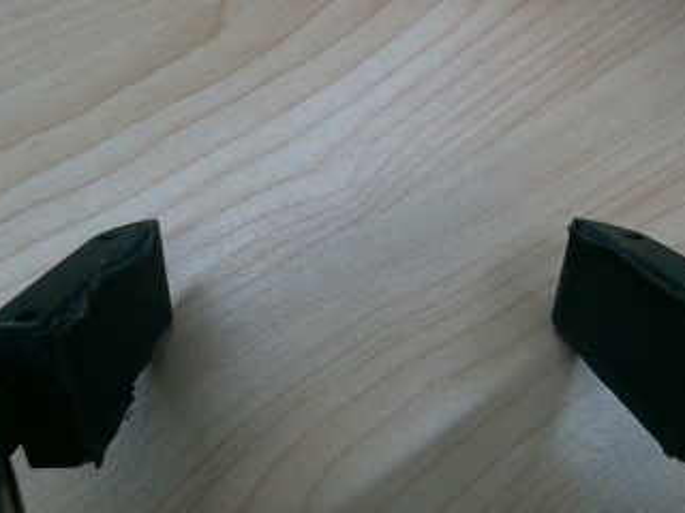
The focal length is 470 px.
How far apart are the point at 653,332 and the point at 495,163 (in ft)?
0.19

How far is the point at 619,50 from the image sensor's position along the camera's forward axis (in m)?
0.13

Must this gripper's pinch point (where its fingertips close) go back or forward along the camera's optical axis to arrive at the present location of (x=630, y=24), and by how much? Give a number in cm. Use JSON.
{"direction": "forward", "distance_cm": 2.4}

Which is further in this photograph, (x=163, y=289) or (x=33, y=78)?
(x=33, y=78)

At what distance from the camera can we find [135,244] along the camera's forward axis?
0.258 ft

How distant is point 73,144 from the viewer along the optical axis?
0.11 m

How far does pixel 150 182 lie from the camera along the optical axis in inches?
4.36

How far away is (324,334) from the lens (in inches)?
3.87

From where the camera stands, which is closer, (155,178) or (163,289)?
(163,289)

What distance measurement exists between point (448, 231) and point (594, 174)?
0.04 meters

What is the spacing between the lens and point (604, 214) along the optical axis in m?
0.11

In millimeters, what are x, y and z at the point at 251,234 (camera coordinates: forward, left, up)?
(107, 21, 5)

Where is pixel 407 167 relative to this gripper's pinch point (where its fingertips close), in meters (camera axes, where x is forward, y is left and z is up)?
(0.001, -0.009, 0.029)

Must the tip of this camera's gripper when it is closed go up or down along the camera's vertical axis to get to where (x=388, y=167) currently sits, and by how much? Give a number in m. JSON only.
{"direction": "up", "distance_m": 0.029}

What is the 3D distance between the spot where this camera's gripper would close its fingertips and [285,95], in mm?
56

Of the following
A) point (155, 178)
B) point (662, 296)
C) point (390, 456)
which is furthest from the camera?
point (155, 178)

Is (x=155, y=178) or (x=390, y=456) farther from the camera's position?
(x=155, y=178)

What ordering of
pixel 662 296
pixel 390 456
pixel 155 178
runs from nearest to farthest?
pixel 662 296
pixel 390 456
pixel 155 178

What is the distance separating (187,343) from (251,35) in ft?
0.29

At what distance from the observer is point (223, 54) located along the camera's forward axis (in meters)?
0.13

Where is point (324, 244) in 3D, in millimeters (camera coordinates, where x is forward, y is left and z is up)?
(106, 4, 3)

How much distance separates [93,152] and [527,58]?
0.12m

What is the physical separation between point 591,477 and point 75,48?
6.39 inches

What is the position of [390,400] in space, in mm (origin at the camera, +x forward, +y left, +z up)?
(94, -10, -29)

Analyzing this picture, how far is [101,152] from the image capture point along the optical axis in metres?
0.11

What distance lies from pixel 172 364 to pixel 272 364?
0.02 metres

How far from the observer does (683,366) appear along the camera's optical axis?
6.5cm
